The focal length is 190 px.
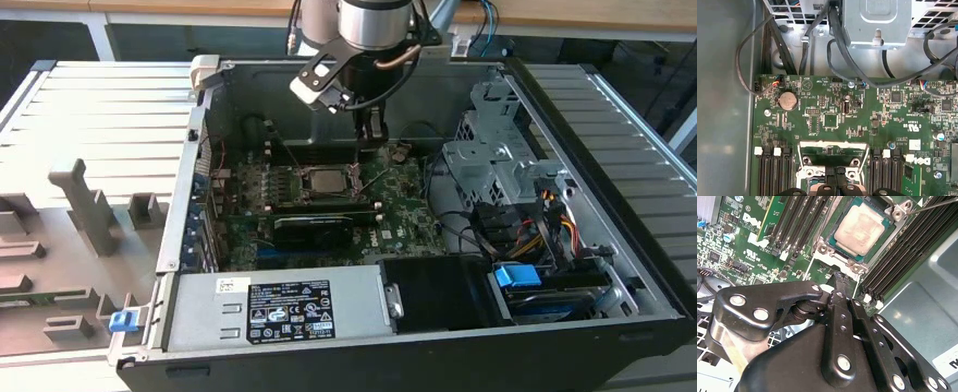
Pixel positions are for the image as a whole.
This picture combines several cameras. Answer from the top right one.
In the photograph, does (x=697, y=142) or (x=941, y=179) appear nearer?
(x=697, y=142)

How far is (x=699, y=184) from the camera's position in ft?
0.411

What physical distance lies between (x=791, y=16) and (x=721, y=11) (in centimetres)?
7.5

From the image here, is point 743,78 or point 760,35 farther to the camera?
point 760,35

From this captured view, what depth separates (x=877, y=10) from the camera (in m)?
0.135

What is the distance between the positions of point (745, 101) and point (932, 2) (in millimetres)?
208

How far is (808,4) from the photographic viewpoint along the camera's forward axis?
181 mm

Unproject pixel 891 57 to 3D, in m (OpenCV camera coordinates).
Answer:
(0.079, -0.050, 0.230)

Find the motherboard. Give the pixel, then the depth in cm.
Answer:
(885,115), 21.2 cm

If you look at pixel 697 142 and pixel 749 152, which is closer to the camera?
pixel 697 142

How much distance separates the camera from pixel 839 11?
0.158 meters

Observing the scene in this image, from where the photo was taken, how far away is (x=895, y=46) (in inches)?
5.40

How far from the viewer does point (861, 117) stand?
0.695 ft

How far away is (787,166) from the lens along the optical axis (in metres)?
0.204

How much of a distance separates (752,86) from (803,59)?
0.067 metres

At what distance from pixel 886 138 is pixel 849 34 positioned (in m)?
0.129

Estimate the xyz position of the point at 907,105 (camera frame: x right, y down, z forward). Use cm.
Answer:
(9.2, 0.9, 21.3)

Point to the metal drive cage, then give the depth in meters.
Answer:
(876,15), 0.134 meters

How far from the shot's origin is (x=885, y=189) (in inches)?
4.27
